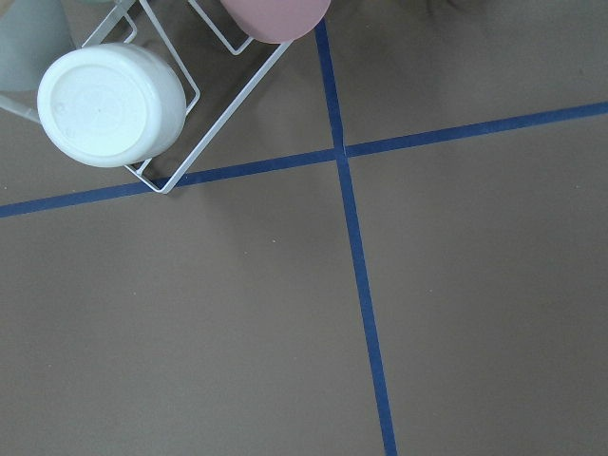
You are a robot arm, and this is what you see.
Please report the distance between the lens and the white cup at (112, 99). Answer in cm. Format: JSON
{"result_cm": 21.7}
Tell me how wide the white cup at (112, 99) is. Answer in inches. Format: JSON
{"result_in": 3.2}
